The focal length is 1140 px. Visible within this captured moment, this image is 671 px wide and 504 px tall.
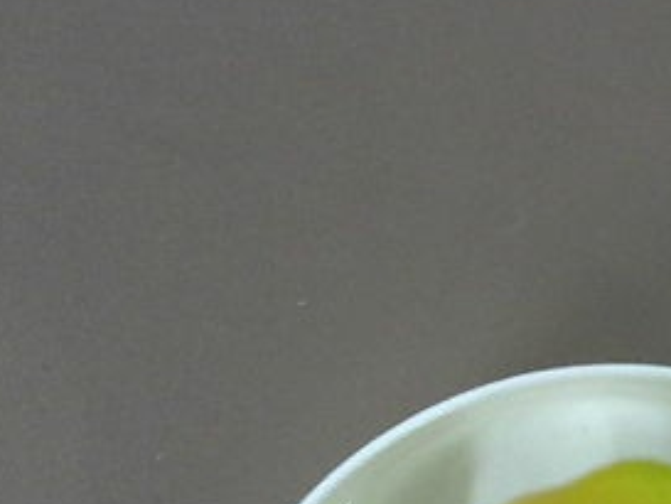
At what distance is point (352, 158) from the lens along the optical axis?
209 millimetres

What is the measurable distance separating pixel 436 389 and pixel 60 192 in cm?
7.7

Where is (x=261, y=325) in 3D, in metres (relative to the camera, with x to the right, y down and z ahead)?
(-0.013, 0.013, 0.212)

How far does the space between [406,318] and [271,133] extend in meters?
0.04

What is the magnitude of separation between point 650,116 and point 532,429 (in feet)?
0.20

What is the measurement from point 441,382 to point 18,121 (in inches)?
3.57

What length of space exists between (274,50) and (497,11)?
4.1 centimetres

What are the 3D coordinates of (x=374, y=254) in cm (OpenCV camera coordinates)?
(0.7, 0.0, 20.9)

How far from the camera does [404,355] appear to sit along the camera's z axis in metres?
0.21

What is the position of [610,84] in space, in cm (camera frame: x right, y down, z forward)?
(5.0, -3.0, 20.2)

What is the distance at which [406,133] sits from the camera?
20.7cm

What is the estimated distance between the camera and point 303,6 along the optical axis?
0.21m

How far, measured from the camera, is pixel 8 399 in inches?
8.61

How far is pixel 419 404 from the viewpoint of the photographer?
0.21 m

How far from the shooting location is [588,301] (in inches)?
8.01

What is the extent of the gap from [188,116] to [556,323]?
0.253ft

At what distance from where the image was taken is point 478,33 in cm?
20.5

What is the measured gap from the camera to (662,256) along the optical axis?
201mm
